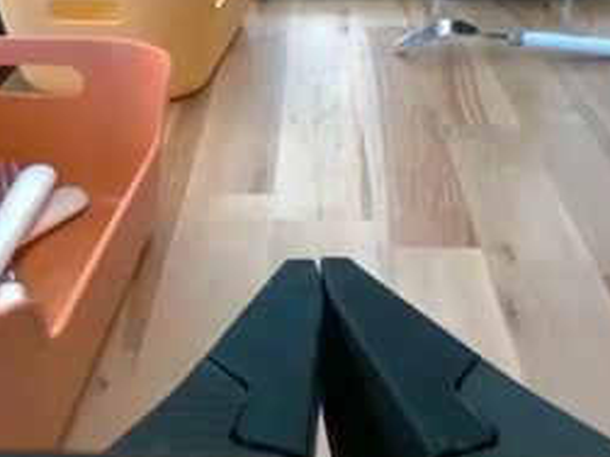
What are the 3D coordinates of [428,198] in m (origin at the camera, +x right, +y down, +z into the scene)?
(0.058, -0.015, 0.378)

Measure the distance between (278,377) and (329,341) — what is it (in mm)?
16

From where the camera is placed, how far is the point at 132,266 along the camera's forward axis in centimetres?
31.0

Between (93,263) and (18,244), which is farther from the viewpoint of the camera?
(18,244)

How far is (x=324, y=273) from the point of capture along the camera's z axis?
0.100m

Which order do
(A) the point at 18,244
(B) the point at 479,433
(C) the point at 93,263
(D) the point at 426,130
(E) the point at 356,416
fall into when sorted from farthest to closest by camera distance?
1. (D) the point at 426,130
2. (A) the point at 18,244
3. (C) the point at 93,263
4. (E) the point at 356,416
5. (B) the point at 479,433

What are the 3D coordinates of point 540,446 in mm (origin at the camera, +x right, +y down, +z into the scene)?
(18, 16, 62)

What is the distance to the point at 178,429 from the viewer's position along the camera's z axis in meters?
0.062

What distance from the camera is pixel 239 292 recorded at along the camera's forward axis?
1.037 ft

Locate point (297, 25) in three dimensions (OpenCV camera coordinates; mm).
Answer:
(-6, -154, 588)

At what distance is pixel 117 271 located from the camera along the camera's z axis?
28.4 centimetres

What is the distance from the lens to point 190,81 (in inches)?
18.55

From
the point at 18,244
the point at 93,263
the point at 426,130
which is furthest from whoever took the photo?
the point at 426,130

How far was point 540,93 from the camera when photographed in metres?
0.478

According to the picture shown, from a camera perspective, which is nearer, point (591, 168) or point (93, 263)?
point (93, 263)

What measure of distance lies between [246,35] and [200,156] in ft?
0.619

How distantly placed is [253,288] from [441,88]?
0.744 ft

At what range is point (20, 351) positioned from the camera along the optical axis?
0.200m

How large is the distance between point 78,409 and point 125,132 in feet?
0.437

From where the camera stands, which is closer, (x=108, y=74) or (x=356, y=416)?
(x=356, y=416)

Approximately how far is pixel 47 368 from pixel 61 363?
1.1 cm

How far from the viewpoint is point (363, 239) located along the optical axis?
1.142 feet

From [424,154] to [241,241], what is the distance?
12.1 centimetres
